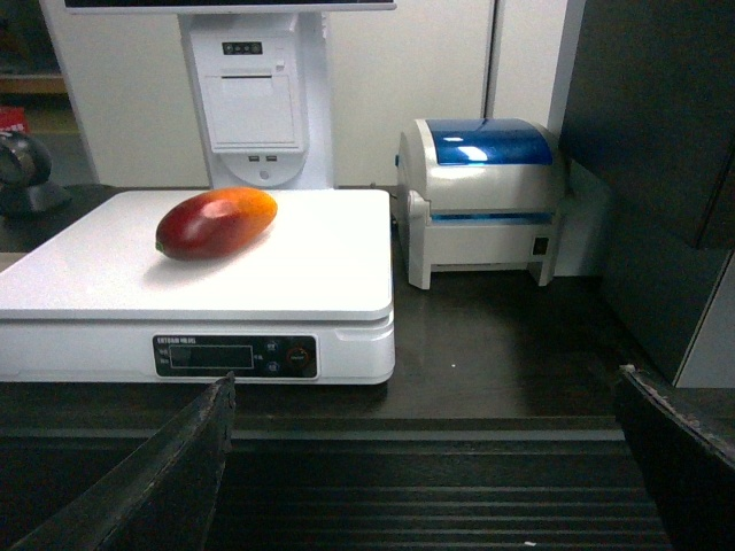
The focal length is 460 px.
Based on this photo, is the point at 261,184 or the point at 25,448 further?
the point at 261,184

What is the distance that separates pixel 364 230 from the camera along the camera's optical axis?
1.604 ft

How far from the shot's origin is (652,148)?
32.3 cm

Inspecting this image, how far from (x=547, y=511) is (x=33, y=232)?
0.790 m

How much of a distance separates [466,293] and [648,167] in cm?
25.1

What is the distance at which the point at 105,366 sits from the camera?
0.378 metres

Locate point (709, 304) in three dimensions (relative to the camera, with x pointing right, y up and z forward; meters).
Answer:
(0.254, -0.014, 0.351)

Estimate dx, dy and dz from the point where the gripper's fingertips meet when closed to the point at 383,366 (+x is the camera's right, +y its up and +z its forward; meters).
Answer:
(-0.002, -0.043, 0.279)

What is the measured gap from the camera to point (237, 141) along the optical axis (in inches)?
23.89

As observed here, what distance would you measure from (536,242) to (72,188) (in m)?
0.832

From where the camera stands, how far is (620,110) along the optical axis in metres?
0.367

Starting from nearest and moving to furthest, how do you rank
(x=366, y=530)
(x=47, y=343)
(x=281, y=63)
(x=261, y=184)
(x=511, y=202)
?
(x=47, y=343) → (x=366, y=530) → (x=511, y=202) → (x=281, y=63) → (x=261, y=184)

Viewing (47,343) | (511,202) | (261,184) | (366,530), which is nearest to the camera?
(47,343)

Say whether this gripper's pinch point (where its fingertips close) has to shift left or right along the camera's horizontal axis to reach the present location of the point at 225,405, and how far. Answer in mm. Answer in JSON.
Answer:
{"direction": "left", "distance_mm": 39}

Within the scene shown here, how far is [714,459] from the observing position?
0.239 feet

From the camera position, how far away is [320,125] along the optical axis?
24.90 inches

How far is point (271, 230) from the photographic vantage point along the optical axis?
19.36 inches

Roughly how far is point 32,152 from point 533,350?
2.629ft

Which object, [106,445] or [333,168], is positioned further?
[333,168]

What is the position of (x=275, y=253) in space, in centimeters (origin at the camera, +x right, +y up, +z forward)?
(-9.5, 3.1, 44.2)

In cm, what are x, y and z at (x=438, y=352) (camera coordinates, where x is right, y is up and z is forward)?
(6.1, -6.5, 45.0)

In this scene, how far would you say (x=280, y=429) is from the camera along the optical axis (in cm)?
38.1

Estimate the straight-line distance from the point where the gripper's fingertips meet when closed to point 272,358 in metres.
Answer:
0.282

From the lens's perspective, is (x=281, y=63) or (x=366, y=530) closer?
(x=366, y=530)

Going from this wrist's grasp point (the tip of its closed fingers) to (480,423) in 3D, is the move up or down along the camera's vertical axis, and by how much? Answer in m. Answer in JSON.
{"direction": "down", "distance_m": 0.090}

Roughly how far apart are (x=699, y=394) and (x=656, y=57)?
27.3cm

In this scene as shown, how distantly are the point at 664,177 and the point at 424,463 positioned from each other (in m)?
0.287
